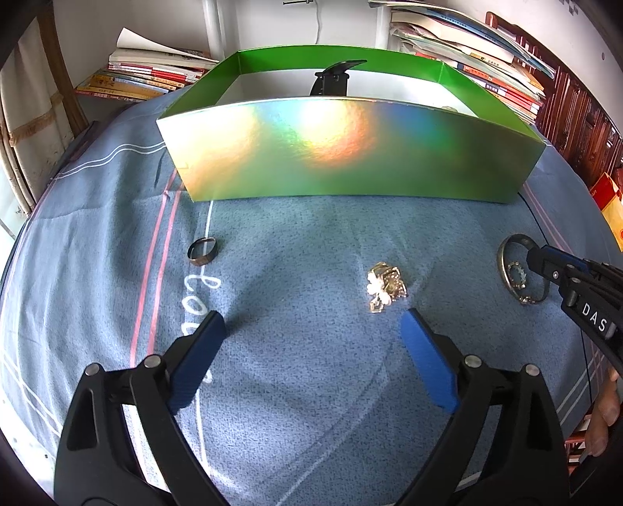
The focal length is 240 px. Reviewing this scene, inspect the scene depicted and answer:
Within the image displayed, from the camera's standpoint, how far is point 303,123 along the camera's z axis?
0.377ft

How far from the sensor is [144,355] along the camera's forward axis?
102 millimetres

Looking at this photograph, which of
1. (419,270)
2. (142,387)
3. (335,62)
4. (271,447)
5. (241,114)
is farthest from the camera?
(335,62)

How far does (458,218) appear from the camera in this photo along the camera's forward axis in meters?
0.15

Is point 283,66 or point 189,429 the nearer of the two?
point 189,429

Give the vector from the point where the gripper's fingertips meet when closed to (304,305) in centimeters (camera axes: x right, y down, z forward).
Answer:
(-0.3, -0.4, -0.7)

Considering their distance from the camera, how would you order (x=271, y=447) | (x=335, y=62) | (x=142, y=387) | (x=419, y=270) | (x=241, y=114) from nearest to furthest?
(x=142, y=387) → (x=271, y=447) → (x=241, y=114) → (x=419, y=270) → (x=335, y=62)

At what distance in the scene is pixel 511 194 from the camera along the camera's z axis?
153 mm

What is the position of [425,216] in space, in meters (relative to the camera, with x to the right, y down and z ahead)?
(0.081, -0.022, 0.156)

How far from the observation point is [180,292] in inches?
4.99

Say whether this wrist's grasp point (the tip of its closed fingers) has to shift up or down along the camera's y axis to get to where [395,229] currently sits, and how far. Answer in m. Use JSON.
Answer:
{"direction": "up", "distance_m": 0.047}

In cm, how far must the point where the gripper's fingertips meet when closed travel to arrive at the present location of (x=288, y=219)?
5.9

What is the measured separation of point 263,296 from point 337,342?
46 mm

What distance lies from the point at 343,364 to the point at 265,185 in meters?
0.12

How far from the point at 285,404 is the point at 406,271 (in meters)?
0.10

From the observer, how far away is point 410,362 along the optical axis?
0.341ft

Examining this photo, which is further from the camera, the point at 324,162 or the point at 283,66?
the point at 283,66

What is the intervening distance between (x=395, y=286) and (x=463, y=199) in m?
0.11

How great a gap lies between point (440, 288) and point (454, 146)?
0.09 m

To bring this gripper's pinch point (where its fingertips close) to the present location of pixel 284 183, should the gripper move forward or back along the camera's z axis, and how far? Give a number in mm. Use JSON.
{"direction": "forward", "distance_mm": 23}

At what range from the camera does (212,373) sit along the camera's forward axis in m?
0.10

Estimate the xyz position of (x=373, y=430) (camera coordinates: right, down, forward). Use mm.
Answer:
(29, 86, 86)

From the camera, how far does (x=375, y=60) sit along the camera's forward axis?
0.23 metres

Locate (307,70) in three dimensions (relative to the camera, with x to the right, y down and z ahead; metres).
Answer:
(-0.005, -0.222, 0.241)

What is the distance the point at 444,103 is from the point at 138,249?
0.38 meters

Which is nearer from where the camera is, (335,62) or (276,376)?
(276,376)

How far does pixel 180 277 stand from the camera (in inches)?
5.21
